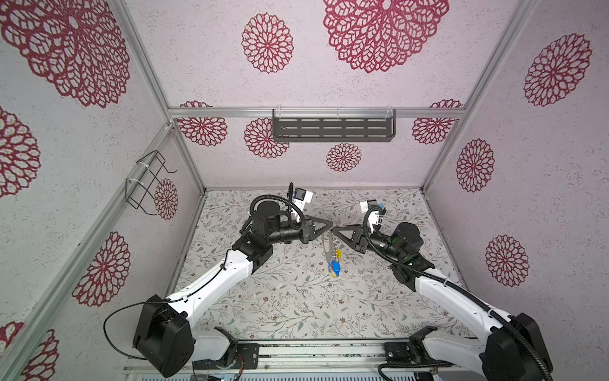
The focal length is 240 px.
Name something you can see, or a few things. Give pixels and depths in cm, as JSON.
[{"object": "aluminium base rail", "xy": [403, 357], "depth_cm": 74.7}]
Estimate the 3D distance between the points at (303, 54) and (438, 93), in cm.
53.6
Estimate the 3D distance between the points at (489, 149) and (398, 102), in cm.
37.3
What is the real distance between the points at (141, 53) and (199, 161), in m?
0.46
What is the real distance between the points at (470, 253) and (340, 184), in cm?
65.2
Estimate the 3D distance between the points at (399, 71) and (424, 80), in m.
0.11
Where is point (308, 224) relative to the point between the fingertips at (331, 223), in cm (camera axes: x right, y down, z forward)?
-6.8, -0.2, -6.7
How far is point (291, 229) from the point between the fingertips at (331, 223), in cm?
12.6
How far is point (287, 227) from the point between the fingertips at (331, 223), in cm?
13.6
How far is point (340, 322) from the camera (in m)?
0.82
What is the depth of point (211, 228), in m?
1.08
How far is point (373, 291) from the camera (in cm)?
89.7
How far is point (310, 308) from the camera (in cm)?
85.6
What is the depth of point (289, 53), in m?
0.80
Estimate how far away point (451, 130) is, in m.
1.02
